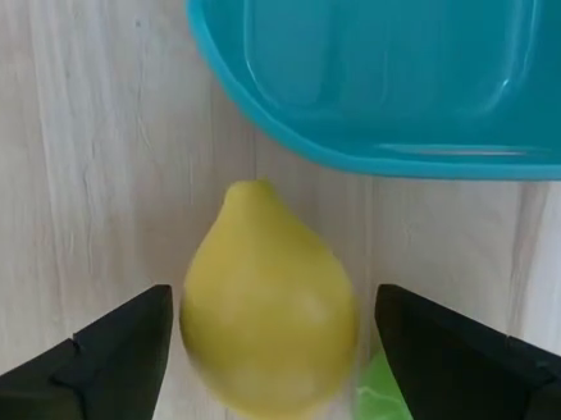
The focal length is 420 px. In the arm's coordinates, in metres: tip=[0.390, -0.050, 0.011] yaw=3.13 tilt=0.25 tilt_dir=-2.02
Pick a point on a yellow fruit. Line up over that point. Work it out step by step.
Yellow fruit: at (268, 314)
Where the gripper would land: (278, 306)
Offset right in the image: about -0.005 m
Offset up in the image: about 0.002 m
Image right, in the arm's axes = (cos(yaw), sin(yaw)) = (cos(3.13), sin(3.13)) = (-1.000, 0.012)
Image up, in the arm's axes = (-sin(yaw), cos(yaw)) = (-0.012, -1.000)
Move = offset right * image right + offset up * image up = -0.005 * (-1.000, 0.012) + 0.002 * (-0.012, -1.000) = (0.005, -0.002) m
Target = tip + move = (0.390, -0.050) + (0.005, -0.002) = (0.395, -0.052) m
Distance to move = sqrt(0.005^2 + (-0.002)^2) = 0.005 m
Already lined up (within 0.02 m)? 0.005 < 0.02, so yes
